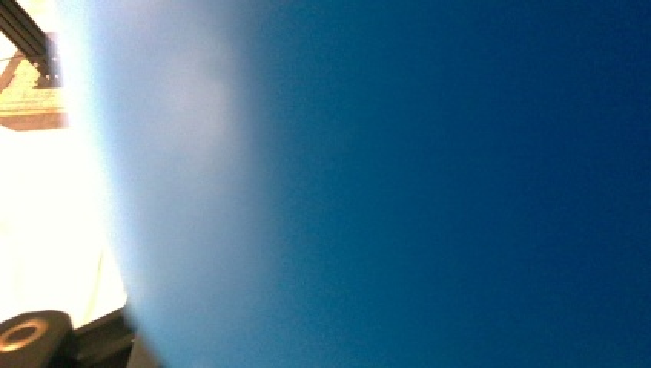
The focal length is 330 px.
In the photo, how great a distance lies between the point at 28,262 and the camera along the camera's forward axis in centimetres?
29.5

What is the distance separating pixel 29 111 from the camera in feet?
3.79

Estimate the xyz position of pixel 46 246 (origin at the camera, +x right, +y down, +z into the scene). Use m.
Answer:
(-0.261, 0.059, 0.311)

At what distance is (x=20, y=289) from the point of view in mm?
283

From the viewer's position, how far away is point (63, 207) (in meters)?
0.34

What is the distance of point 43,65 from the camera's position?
1224mm

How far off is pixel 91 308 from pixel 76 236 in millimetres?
74

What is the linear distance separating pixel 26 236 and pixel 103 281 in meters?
0.08

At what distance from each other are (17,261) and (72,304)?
2.32 inches

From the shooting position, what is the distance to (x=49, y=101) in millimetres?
1187

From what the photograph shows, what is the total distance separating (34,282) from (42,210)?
0.08 metres

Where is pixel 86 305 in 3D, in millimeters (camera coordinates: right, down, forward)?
(-222, 114, 309)

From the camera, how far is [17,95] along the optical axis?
1187 millimetres

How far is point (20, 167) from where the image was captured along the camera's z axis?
346mm
